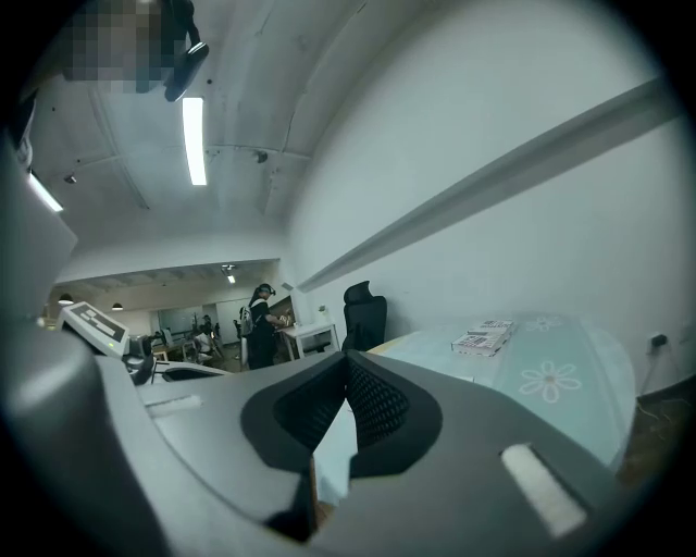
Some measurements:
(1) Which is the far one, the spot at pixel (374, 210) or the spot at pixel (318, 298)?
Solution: The more distant is the spot at pixel (318, 298).
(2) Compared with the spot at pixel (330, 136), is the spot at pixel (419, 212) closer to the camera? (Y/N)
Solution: Y
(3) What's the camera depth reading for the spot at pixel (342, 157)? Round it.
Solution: 1.5 metres, roughly.
